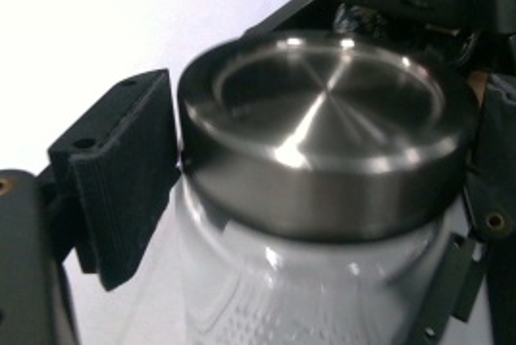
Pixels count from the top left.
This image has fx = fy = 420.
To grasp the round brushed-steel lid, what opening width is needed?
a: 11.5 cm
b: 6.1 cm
b

